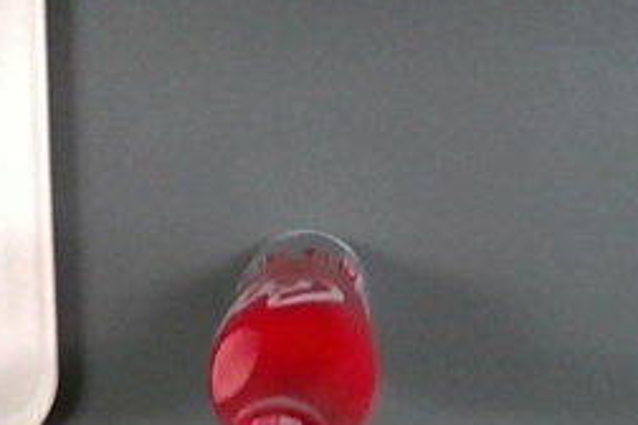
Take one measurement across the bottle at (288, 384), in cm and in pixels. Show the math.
Actual size: about 4.7 cm
Endpoints: (208, 384), (373, 384)
Size in pixels = 373 - 208 = 165 px
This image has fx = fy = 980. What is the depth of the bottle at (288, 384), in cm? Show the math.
Distance = focal length * actual size / size in pixels = 980 * 4.7 / 165 = 27.9 cm
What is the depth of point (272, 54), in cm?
39.2
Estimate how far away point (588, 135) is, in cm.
39.2
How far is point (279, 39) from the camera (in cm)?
39.1
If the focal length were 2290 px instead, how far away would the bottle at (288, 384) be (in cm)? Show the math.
Distance = focal length * actual size / size in pixels = 2290 * 4.7 / 165 = 65.2 cm
